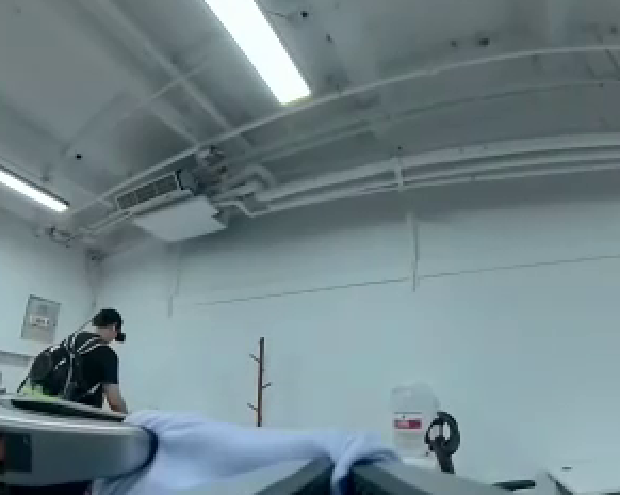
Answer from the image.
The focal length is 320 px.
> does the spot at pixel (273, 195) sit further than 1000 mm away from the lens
yes
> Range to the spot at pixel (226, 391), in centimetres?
about 252.4 cm
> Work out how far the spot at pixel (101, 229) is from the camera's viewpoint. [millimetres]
about 3451 mm
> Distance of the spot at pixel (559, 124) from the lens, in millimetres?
about 2068 mm
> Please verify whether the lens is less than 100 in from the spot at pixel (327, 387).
yes
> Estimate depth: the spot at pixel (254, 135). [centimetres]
about 282.1 cm
